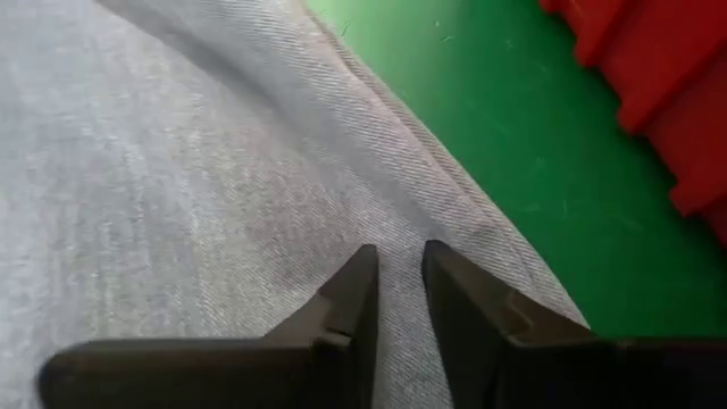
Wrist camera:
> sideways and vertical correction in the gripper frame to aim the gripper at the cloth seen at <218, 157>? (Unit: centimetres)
Move 5.9 centimetres to the left and 2.8 centimetres up.
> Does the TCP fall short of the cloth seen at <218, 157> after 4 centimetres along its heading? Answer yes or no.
no
